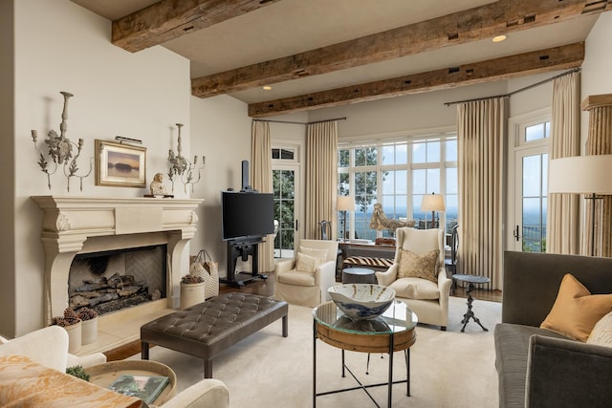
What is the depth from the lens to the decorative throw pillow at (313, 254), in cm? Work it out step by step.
Edges: (297, 251), (327, 255)
True span across the line of sight ≈ 41.1 cm
Span in pixels = √((327 - 297)² + (255 - 251)²) = 30 px
Focal length ≈ 340 px
Depth = focal length · true span / span in pixels = 340 · 41.1 / 30 = 465.8 cm
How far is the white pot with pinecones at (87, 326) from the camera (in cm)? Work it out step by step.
Edges: (87, 307), (91, 343)
True span across the line of sight ≈ 32.5 cm
Span in pixels = √((91 - 87)² + (343 - 307)²) = 36 px
Depth = focal length · true span / span in pixels = 340 · 32.5 / 36 = 306.9 cm
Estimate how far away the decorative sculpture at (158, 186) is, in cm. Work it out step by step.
Edges: (158, 172), (158, 196)
True span across the line of sight ≈ 26.8 cm
Span in pixels = 196 - 172 = 24 px
Depth = focal length · true span / span in pixels = 340 · 26.8 / 24 = 379.7 cm
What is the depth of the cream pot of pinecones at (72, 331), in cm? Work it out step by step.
Edges: (54, 317), (78, 352)
True span across the line of sight ≈ 35.6 cm
Span in pixels = √((78 - 54)² + (352 - 317)²) = 42 px
Depth = focal length · true span / span in pixels = 340 · 35.6 / 42 = 288.2 cm
